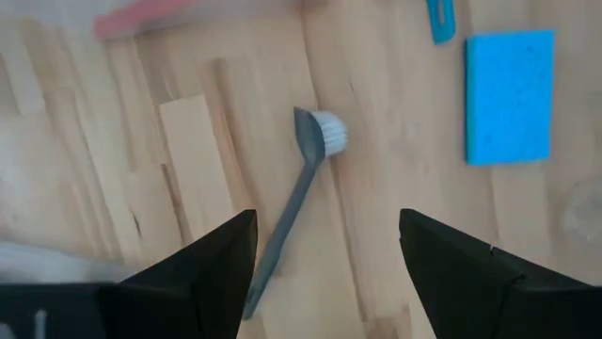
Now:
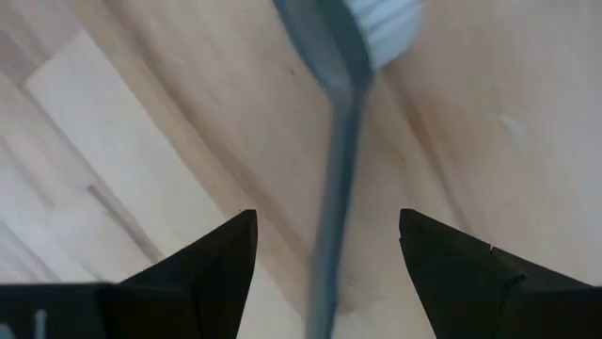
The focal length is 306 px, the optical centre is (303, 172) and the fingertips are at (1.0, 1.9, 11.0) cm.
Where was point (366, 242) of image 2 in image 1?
[300, 235]
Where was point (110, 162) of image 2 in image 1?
[182, 156]
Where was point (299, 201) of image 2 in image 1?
[273, 201]
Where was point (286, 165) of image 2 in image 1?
[273, 183]
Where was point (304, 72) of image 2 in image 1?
[296, 147]
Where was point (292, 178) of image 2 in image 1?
[274, 189]
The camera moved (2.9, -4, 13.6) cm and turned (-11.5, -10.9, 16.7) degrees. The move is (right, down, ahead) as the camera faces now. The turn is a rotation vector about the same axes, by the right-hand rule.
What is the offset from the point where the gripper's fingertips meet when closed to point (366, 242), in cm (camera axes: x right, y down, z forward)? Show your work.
In image 1: (300, 235)
Lens distortion: small
With the camera's turn undone = (300, 235) rotated by (11.5, 10.9, -16.7) degrees = (367, 164)
Shift in y = 164 - 242 = -78 px
Pixels from centre = 164 - 172 = -8 px
Depth = (focal length · move down - pixels from centre · move ahead) / shift = (306 · (-4) - (-8) · 13.6) / (-78) = (-1224 - (-108.8)) / (-78) = -1115.2 / (-78) = 14.3 cm
Right of the camera = (x - centre x) · depth / focal length = (366 - 303) · 14.3 / 306 = 2.9 cm
Down from the camera = (y - centre y) · depth / focal length = (242 - 172) · 14.3 / 306 = 3.3 cm
From the fingertips = (right, down, depth) - fingertips = (2.9, 3.3, 14.3) - (1.0, 1.9, 11.0) = (1.9, 1.4, 3.3) cm
Is that point where the fingertips would close? no
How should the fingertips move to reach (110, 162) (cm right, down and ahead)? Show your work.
In image 1: (182, 156)
Lens distortion: small
With the camera's turn undone = (182, 156) rotated by (11.5, 10.9, -16.7) degrees = (235, 123)
Shift in x = 235 - 110 = 125 px
Pixels from centre = 235 - 303 = -68 px
Depth = (focal length · move right - pixels from centre · move ahead) / shift = (306 · 2.9 - (-68) · 13.6) / 125 = (887.4 - (-924.8)) / 125 = 1812.2 / 125 = 14.5 cm
Right of the camera ≈ -9.3 cm
Down from the camera ≈ -0.5 cm
From the fingertips = (right, down, depth) - fingertips = (-9.3, -0.5, 14.5) - (1.0, 1.9, 11.0) = (-10.3, -2.4, 3.5) cm
Is that point where the fingertips would close? no
